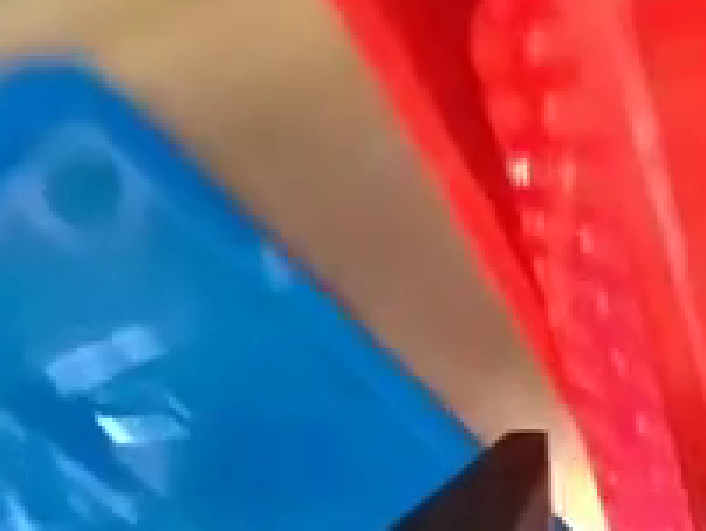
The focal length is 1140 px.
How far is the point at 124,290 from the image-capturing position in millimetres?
226

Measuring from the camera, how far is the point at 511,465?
9.3 centimetres

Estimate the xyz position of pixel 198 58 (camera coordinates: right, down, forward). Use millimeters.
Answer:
(-29, -41, 240)

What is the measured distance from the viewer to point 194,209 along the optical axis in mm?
228

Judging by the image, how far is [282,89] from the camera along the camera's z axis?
24.4cm

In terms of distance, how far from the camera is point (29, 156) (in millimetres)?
222

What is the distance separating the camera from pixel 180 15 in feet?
0.78

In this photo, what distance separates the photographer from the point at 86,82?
0.23m

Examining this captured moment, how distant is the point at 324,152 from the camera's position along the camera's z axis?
0.25 meters

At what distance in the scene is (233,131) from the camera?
0.25 meters
